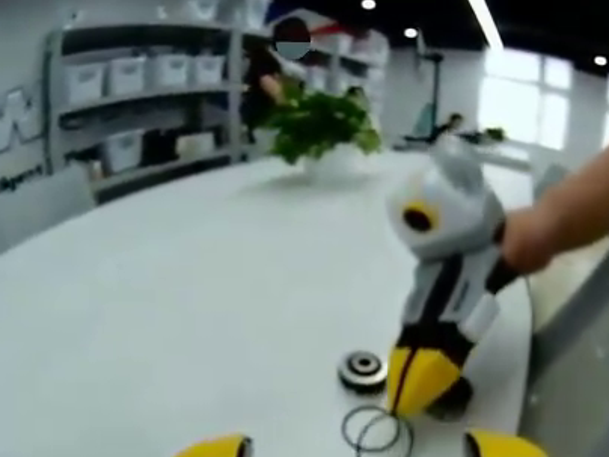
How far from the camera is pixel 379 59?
3993 mm

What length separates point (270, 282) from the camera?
1.393 ft

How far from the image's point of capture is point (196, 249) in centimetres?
53.9

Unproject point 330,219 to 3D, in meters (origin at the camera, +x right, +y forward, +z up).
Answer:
(0.054, 0.658, 0.019)

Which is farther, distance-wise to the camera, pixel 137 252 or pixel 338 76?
pixel 338 76

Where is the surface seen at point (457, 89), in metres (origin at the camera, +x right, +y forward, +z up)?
(2.104, 3.994, 2.132)

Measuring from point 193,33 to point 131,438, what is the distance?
2.689m

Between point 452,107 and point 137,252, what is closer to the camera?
point 137,252

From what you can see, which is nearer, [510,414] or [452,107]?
[510,414]

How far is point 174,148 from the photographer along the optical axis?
2.287 meters

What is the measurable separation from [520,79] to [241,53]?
3726 millimetres

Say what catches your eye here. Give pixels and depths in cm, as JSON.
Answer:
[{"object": "table", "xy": [130, 328], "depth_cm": 33.6}]

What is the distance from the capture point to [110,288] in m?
0.428

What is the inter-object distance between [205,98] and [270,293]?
272.8 cm

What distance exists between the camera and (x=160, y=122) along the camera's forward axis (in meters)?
2.462

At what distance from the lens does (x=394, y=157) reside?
1.567 m

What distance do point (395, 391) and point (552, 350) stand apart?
8.70 inches

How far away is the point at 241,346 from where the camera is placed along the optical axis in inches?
12.04
